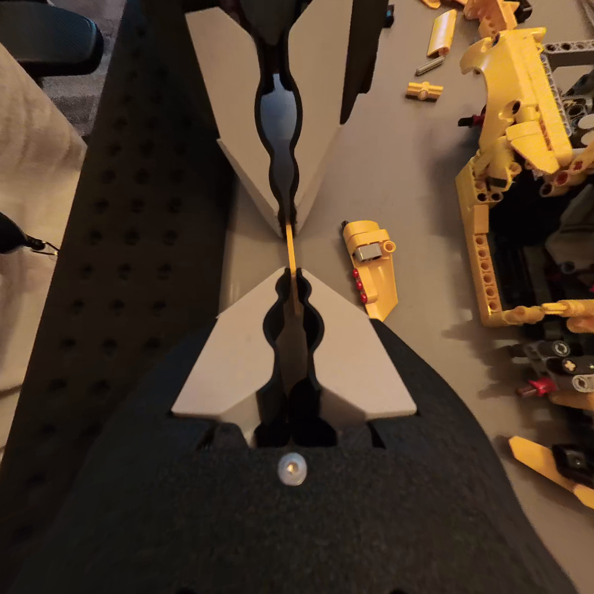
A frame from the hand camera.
How far away does the spot at [249, 63] sit from the point where this was shot in cm?
=> 10.3cm
From where this photo was taken, how far away is the spot at [261, 274] in cm?
=> 16.1cm
Which is closer: the spot at [40, 412], the spot at [107, 89]?
=> the spot at [40, 412]
How far off is the spot at [211, 79] from the spot at [107, 89] in cm?
=> 13.6cm
